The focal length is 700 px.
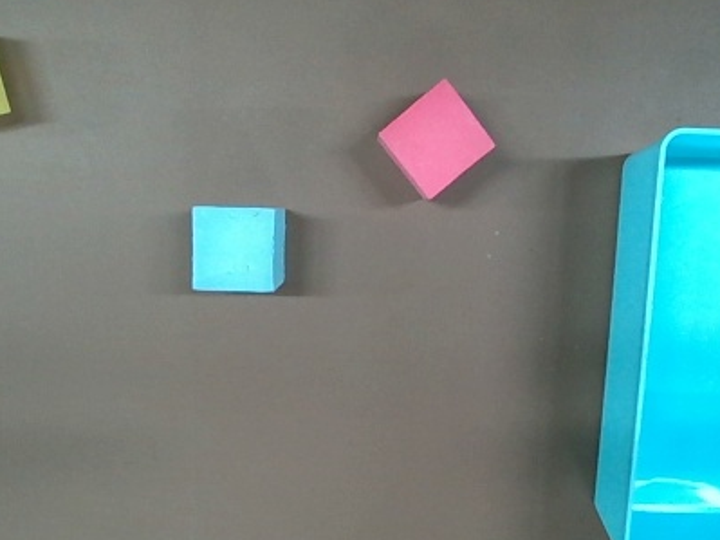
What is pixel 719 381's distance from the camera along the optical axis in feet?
1.86

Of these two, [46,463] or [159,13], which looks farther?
[46,463]

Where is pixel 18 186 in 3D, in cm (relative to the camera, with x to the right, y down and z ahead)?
(-27.3, -6.5, 56.9)

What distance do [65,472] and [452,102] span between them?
17.36 inches

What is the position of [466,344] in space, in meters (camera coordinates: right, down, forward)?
(0.088, 0.062, 0.574)

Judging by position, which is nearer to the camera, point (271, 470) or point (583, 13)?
point (583, 13)

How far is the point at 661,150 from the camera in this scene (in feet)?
1.51

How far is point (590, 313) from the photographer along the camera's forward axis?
0.57 meters

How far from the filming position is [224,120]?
56.1cm

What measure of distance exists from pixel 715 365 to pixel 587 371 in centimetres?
10.6

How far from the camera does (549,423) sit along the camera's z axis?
0.58m

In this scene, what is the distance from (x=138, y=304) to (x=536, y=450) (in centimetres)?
35.5

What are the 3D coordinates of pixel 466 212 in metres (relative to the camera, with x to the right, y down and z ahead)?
(0.085, -0.045, 0.563)

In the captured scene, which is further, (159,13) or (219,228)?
(159,13)

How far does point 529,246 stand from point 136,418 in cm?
35.7

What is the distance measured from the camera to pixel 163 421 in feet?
1.92

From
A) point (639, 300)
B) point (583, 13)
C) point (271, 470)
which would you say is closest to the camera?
point (639, 300)

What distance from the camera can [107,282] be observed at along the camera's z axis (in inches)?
22.65

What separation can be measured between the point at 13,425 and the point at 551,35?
21.38 inches

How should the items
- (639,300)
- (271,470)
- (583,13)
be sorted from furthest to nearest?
(271,470)
(583,13)
(639,300)

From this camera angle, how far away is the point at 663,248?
559 millimetres

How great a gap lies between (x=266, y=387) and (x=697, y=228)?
0.37 meters

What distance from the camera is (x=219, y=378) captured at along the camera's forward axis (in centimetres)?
58.1
